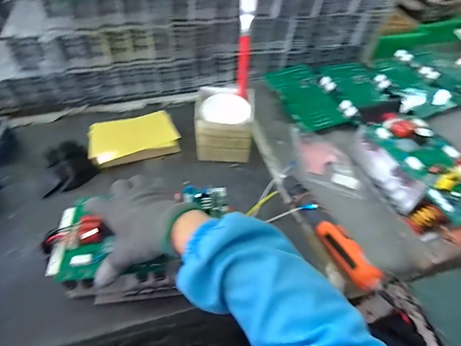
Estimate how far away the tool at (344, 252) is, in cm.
46.7
